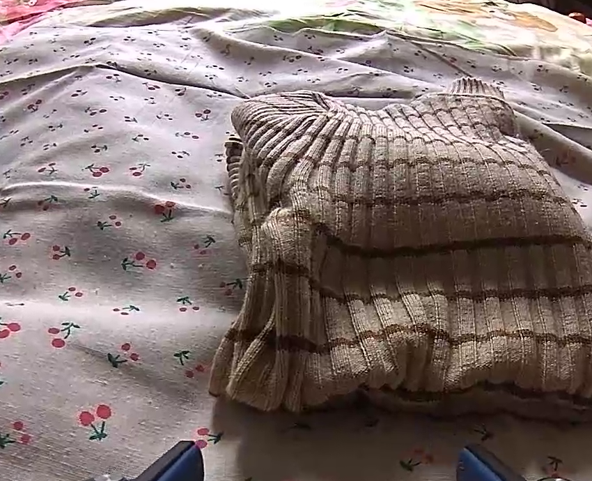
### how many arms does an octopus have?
eight

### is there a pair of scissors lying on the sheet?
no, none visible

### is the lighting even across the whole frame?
no, bright areas and shadows

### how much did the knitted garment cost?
can't tell from a photo

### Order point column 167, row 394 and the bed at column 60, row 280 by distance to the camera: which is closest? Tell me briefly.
Closer: point column 167, row 394

